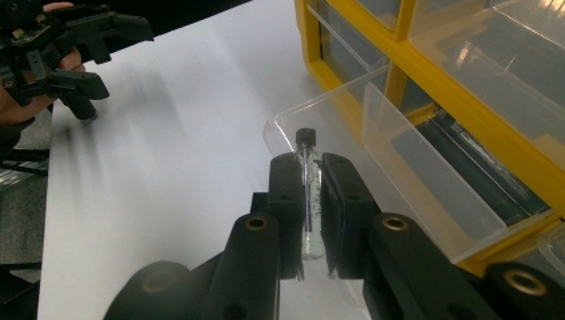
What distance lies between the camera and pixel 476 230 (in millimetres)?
150

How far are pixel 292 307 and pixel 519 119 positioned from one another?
0.608 ft

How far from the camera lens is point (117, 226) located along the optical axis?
0.919 ft

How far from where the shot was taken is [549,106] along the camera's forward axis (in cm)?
11.5

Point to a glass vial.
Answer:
[308, 200]

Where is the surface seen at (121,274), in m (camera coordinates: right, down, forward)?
(-0.141, 0.101, 0.254)

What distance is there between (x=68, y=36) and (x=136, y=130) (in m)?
0.11

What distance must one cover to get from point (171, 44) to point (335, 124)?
32.8 centimetres

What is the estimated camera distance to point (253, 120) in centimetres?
32.4

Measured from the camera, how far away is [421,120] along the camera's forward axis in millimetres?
261

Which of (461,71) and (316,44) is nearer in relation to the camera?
(461,71)

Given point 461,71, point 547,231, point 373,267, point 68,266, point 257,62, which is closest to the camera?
point 373,267

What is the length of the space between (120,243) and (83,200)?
0.247ft

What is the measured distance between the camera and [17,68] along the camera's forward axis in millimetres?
251

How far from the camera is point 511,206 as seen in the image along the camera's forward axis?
0.720 feet

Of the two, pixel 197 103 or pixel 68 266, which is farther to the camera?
pixel 197 103

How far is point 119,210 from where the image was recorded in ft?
0.95

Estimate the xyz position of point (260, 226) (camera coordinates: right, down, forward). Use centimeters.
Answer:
(-0.5, 1.5, 6.7)
